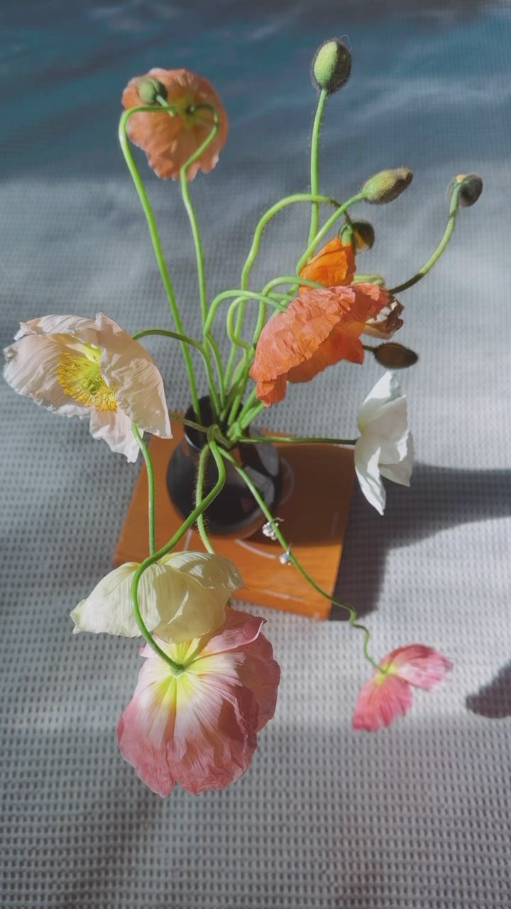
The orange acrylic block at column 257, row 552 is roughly 0.16 meters across.
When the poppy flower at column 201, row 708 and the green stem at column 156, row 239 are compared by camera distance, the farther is the green stem.
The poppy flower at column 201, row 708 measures 0.09 meters across.
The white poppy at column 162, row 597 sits 0.57 meters from the camera.
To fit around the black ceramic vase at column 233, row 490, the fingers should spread 0.07 meters.
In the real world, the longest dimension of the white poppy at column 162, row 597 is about 0.08 meters.
